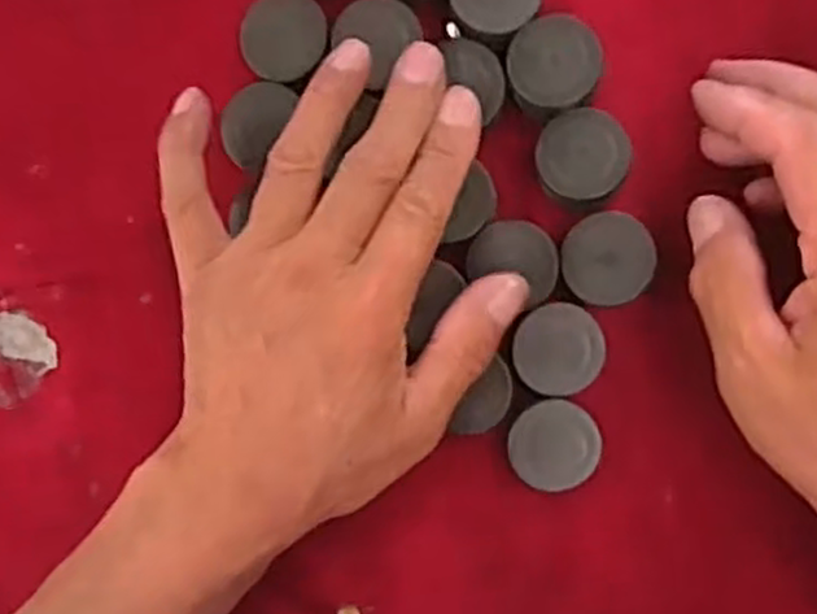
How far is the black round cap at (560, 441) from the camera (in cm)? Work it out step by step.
Edges: (506, 447), (602, 447)
True size ≈ 3.5 cm
Size in the image = 602 - 506 = 96 px
Focal length ≈ 950 px
Distance from the camera = focal length × true size / size in the image = 950 × 3.5 / 96 = 34.6 cm
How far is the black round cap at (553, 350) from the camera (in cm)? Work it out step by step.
Edges: (559, 301), (559, 398)
True size ≈ 3.5 cm
Size in the image = 398 - 301 = 97 px
Distance from the camera = focal length × true size / size in the image = 950 × 3.5 / 97 = 34.3 cm
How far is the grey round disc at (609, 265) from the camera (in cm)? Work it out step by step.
Edges: (608, 210), (608, 308)
True size ≈ 3.5 cm
Size in the image = 308 - 210 = 98 px
Distance from the camera = focal length × true size / size in the image = 950 × 3.5 / 98 = 33.9 cm
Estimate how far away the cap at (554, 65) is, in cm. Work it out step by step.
Edges: (552, 14), (552, 115)
True size ≈ 3.7 cm
Size in the image = 115 - 14 = 101 px
Distance from the camera = focal length × true size / size in the image = 950 × 3.7 / 101 = 34.8 cm
